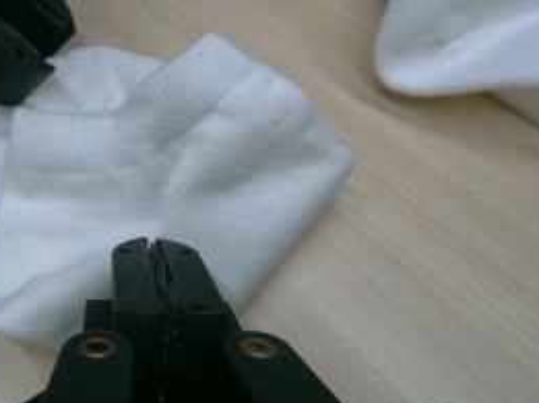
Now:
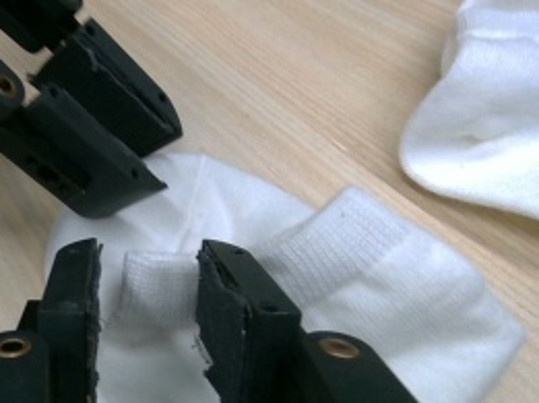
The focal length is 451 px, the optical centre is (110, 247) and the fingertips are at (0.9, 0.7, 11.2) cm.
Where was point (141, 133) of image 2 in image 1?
[39, 31]
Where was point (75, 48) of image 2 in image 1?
out of view
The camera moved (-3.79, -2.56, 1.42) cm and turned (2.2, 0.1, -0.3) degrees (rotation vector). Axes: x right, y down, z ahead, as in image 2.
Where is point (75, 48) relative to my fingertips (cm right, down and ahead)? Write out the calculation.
Match in image 1: out of view, so can't triangulate
Estimated depth ~ 11.6 cm
Right of the camera = (x - centre x) * depth / focal length = (75 - 110) * 11.6 / 451 = -0.9 cm
Down from the camera = (y - centre y) * depth / focal length = (48 - 247) * 11.6 / 451 = -5.1 cm
From the fingertips = (right, down, depth) - fingertips = (-0.9, -5.1, 11.6) - (0.9, 0.7, 11.2) = (-1.8, -5.8, 0.4) cm
Is that point where the fingertips would close? no
